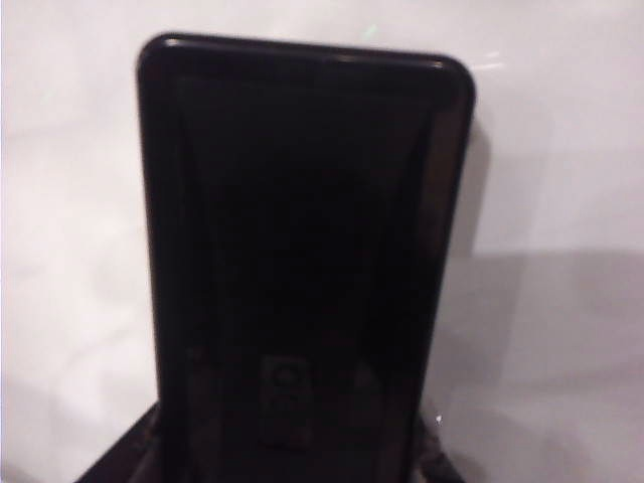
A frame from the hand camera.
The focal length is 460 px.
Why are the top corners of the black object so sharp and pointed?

They aren't sharp or pointed; the top corners are rounded.

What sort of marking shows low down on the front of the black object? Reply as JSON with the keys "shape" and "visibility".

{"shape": "roughly rectangular patch", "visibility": "faint"}

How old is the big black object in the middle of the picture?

The photo can't tell me how old it is.

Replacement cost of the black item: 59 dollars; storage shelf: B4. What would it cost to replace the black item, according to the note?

59 dollars

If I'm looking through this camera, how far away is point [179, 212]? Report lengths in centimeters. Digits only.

8.3

